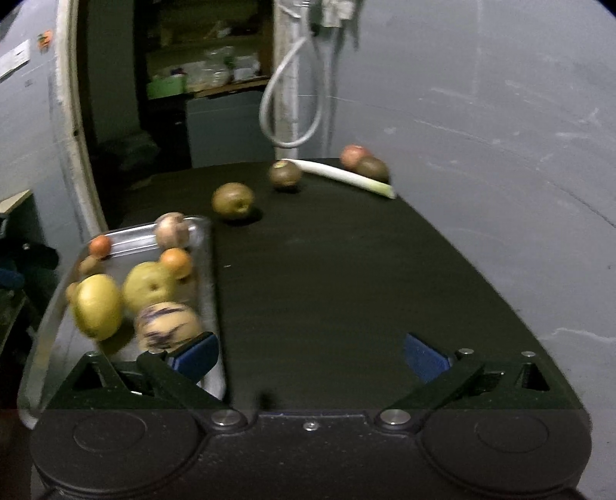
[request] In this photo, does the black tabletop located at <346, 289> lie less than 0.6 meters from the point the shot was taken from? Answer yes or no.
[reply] yes
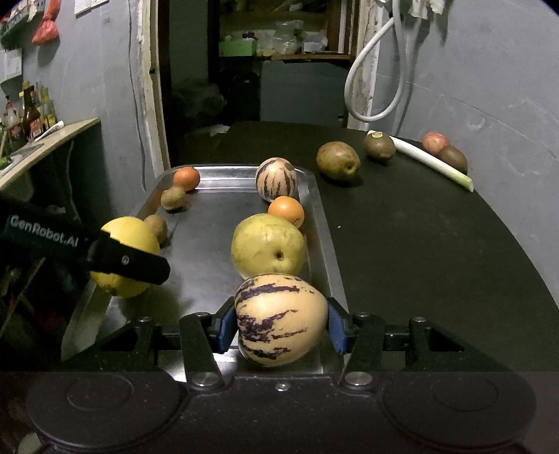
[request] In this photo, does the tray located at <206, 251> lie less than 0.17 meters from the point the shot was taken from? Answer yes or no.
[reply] no
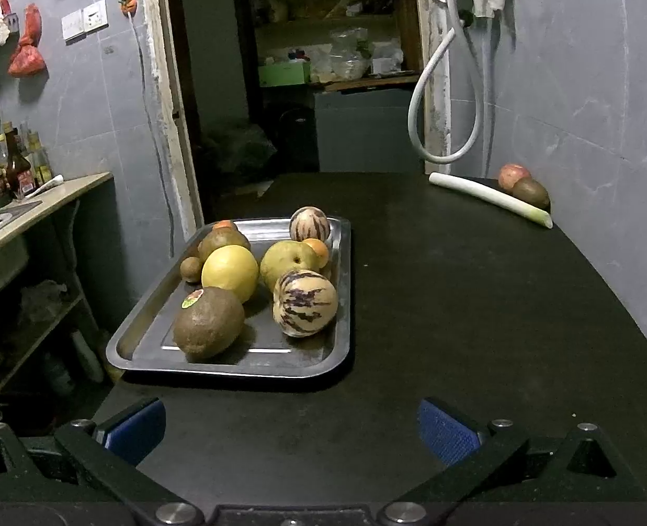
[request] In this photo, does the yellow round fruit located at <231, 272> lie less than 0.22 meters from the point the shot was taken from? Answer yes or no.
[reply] no
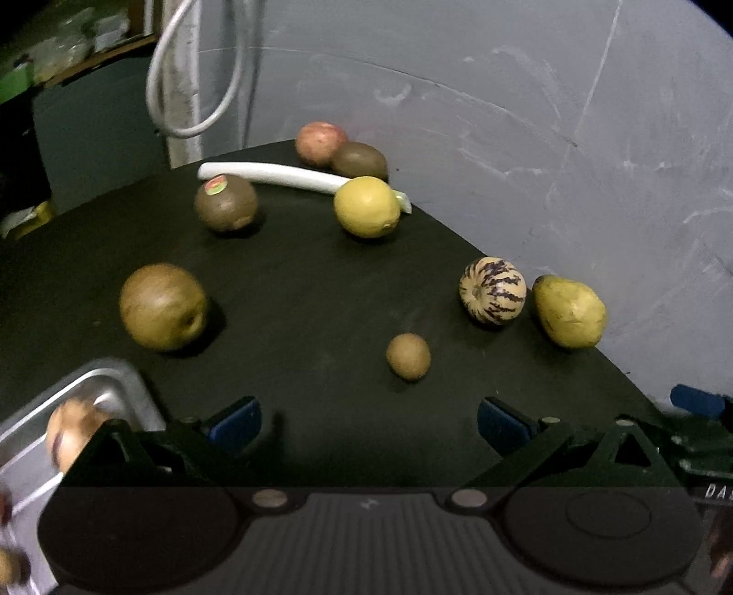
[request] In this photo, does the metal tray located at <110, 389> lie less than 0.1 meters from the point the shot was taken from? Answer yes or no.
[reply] no
